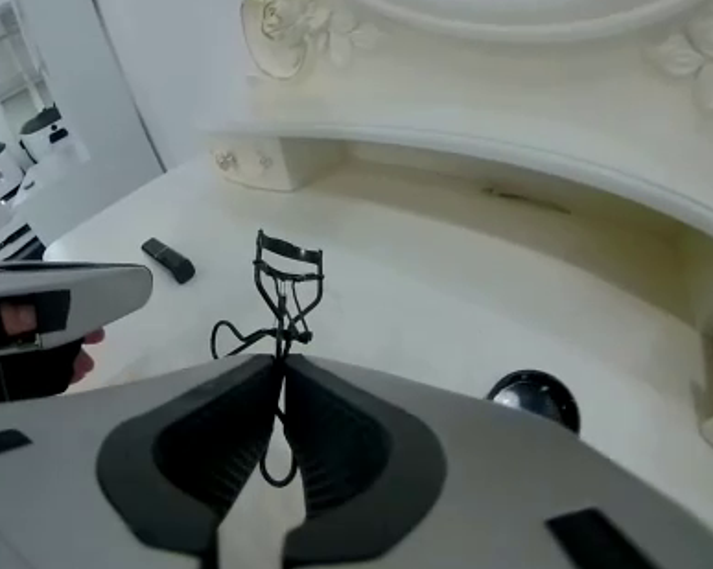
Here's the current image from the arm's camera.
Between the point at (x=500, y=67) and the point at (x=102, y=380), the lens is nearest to the point at (x=102, y=380).
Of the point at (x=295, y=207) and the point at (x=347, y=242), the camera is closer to the point at (x=347, y=242).
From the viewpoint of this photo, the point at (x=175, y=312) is 0.193 m away.
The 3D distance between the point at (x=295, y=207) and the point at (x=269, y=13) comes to 0.240 m.
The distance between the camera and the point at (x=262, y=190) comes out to 0.301 m.
